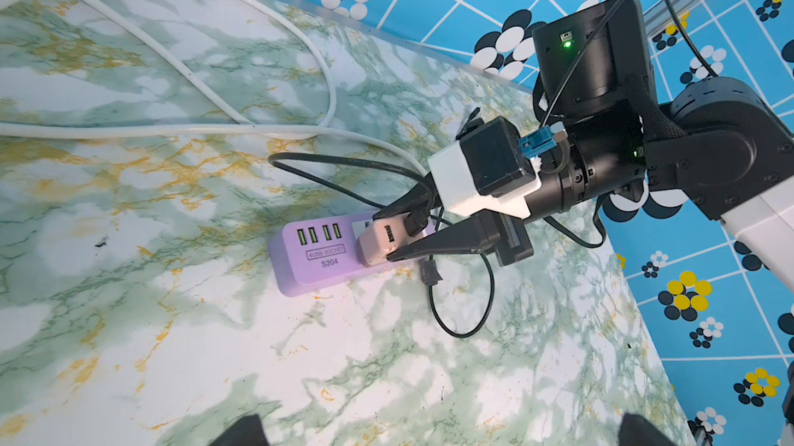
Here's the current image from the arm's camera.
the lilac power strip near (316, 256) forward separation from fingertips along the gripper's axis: 0.189 m
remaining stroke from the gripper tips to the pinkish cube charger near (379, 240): 0.183 m
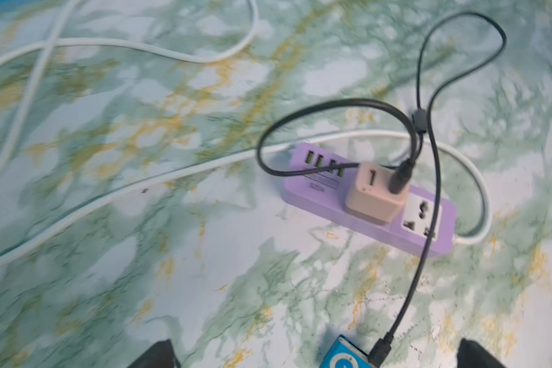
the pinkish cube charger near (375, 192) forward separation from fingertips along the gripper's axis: 0.135 m
